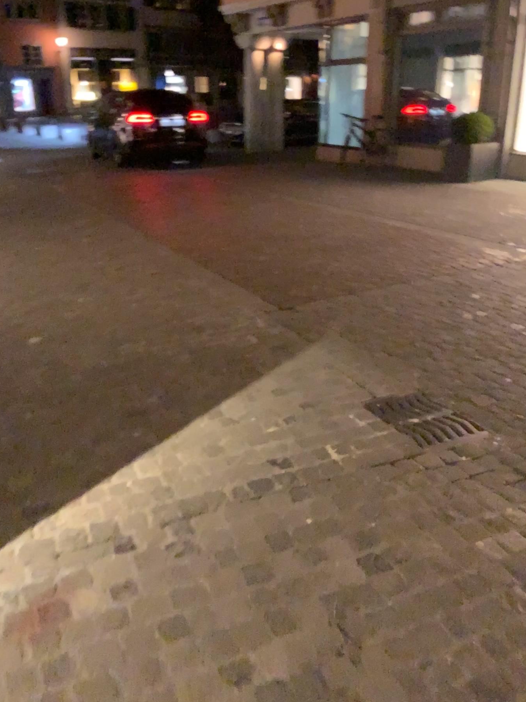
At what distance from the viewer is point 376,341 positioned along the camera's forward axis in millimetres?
3766

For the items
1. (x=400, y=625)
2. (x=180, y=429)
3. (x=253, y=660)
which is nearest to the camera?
(x=253, y=660)

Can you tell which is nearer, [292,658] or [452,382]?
[292,658]

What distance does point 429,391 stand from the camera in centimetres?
315

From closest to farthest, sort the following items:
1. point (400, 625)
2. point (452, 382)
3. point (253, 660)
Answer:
point (253, 660) < point (400, 625) < point (452, 382)

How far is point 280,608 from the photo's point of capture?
1.78 m

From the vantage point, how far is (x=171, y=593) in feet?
6.02

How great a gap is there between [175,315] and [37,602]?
2.67 metres

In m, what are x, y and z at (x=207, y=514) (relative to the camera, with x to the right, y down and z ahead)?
(-0.20, 0.57, 2.20)

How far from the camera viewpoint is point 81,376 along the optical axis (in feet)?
10.9

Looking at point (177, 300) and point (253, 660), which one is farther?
point (177, 300)

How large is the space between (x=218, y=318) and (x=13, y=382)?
1443 mm

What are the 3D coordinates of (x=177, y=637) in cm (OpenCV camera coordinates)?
(-23, 76, 168)

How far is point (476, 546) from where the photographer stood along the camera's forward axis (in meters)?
2.03

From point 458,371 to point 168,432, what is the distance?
1.59 m

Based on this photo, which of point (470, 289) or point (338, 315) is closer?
point (338, 315)

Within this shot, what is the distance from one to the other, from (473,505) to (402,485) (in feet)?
0.86

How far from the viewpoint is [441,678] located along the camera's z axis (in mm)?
1560

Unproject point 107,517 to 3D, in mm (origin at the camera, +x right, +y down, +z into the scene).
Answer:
(-536, 573, 2172)

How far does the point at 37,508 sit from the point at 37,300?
2.72 meters

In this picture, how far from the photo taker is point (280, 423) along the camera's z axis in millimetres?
2842

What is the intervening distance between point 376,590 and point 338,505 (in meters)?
0.43

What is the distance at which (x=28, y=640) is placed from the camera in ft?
5.51
